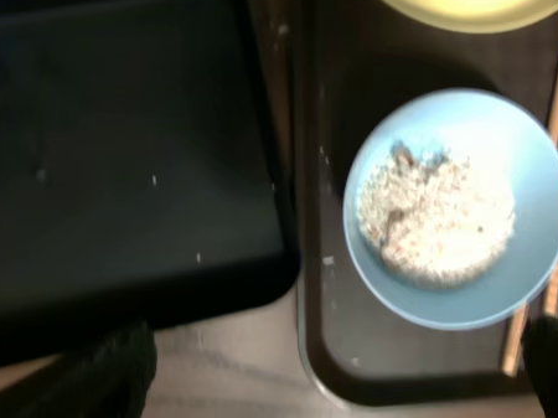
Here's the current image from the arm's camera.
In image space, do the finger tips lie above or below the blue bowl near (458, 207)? In the 2D image, the finger tips are below the blue bowl near (458, 207).
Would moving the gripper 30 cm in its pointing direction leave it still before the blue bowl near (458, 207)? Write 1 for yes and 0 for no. 0
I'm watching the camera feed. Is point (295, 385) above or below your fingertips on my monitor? Point (295, 385) appears below the fingertips in the frame.
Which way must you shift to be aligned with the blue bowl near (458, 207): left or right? Confirmed: right.
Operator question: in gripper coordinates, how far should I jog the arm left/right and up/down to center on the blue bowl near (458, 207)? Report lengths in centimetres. You'd move 7.2 cm right and 3.9 cm down.
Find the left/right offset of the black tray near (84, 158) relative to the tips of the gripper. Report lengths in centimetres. Estimate: 14.0 cm left.
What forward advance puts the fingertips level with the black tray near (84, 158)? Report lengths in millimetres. 139 mm more.
